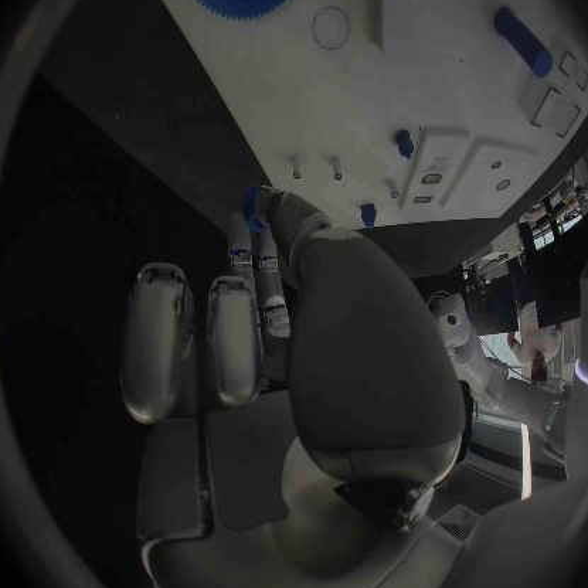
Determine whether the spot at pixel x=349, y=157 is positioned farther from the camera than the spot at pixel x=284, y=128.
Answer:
yes
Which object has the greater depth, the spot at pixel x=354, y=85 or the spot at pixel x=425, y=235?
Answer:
I think the spot at pixel x=425, y=235.
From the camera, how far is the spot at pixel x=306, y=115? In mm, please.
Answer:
123 mm or so.
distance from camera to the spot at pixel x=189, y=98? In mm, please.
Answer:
It's roughly 102 mm from the lens.
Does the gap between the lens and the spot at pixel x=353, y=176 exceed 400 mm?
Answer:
no
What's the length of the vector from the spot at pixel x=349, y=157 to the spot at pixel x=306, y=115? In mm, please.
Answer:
Looks like 59 mm.
